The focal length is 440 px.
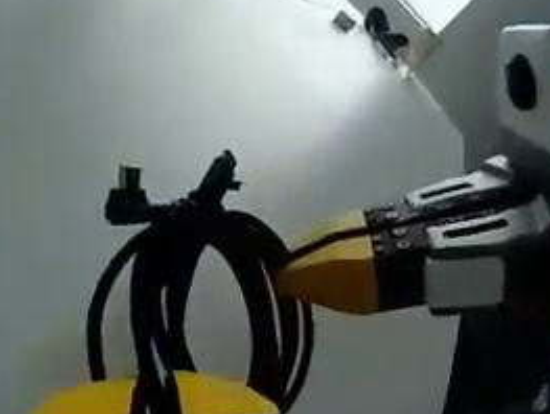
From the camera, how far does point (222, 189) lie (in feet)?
0.522

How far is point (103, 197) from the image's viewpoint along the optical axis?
0.215 metres

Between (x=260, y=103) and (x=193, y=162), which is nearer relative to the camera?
(x=193, y=162)

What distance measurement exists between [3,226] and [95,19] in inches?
8.31

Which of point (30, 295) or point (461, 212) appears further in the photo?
point (461, 212)

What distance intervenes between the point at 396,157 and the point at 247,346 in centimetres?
48.3

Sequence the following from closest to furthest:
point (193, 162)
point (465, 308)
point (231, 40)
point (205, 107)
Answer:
point (465, 308), point (193, 162), point (205, 107), point (231, 40)

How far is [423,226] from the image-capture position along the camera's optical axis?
175mm

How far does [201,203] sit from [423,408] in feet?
0.965

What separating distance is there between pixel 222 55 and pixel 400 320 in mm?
304

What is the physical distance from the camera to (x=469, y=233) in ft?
0.541

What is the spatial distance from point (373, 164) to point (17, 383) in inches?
19.00

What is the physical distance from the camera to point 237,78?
41.2 cm

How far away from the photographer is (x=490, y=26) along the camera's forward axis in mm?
1706

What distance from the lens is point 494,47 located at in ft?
5.671

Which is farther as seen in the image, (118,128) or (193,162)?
(193,162)

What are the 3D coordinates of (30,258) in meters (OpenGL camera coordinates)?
(-0.103, -0.023, -0.166)

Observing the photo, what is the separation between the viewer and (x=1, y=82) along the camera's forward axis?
0.662 feet

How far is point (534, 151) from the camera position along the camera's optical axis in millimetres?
160

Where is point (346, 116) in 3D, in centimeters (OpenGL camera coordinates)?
(10.0, 12.0, -58.7)

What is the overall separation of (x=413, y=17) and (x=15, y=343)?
213.8 cm

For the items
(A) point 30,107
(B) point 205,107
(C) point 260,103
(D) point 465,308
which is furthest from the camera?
(C) point 260,103

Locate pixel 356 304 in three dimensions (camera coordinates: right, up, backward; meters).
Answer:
(0.033, -0.037, -0.168)
